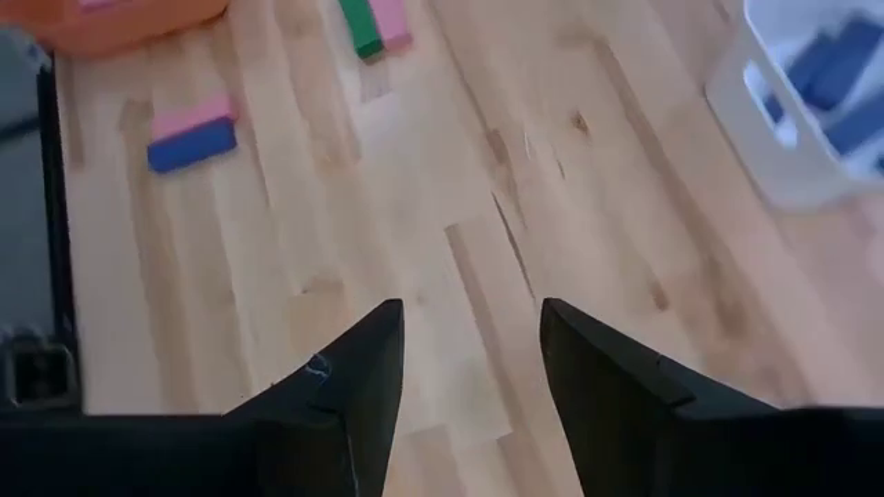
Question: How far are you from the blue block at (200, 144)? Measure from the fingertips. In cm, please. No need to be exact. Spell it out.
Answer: Thirty-seven centimetres.

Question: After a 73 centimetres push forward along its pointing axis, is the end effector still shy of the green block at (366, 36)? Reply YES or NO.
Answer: NO.

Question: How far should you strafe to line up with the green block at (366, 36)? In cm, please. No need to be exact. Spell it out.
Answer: Seven centimetres to the left.

